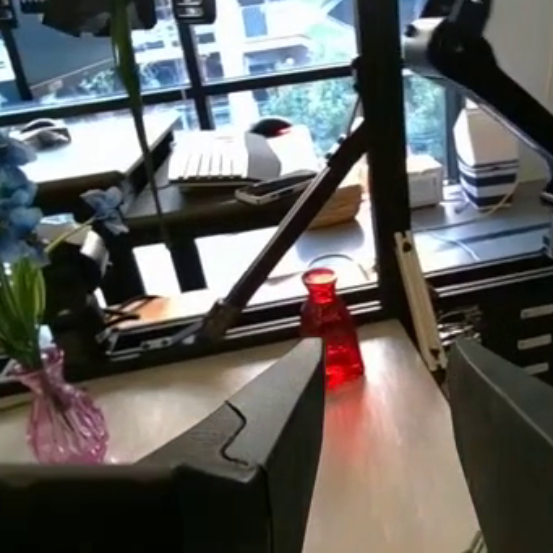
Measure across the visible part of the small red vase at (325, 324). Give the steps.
Real size ≈ 12.2 cm
Edge pixels: (306, 271), (348, 384)
Apparent size = √((348 − 306)² + (384 − 271)²) = 121 px
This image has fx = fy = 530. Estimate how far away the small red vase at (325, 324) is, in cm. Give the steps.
Depth = focal length × real size ÷ apparent size = 530 × 12.2 ÷ 121 = 53.4 cm
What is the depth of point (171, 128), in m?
1.254
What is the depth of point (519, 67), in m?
3.011
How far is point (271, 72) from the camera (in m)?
3.007
